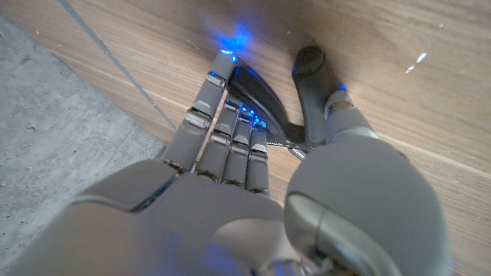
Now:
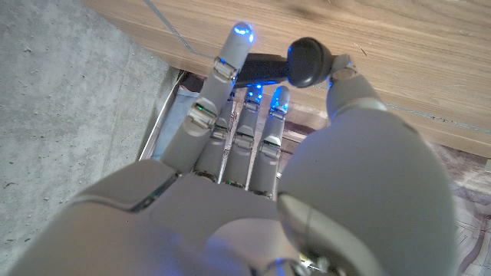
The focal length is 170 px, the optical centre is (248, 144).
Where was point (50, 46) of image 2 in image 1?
[56, 125]
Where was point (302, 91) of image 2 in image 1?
hidden
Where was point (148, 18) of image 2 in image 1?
[156, 118]
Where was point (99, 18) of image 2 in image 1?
[113, 106]
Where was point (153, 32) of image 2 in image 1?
[157, 125]
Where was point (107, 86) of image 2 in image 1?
[95, 160]
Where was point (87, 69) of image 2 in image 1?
[82, 145]
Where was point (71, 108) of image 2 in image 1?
[46, 181]
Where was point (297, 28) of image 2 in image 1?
[279, 156]
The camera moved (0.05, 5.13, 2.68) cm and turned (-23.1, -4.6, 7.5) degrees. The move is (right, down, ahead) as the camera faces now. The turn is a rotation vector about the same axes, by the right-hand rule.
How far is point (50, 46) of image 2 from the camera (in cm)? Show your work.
In image 1: (56, 125)
Lens distortion: small, but non-square pixels can throw off triangulation
Estimated depth ≈ 36.5 cm
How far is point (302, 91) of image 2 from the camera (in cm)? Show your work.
In image 1: hidden, so can't triangulate
Estimated depth ≈ 53.2 cm
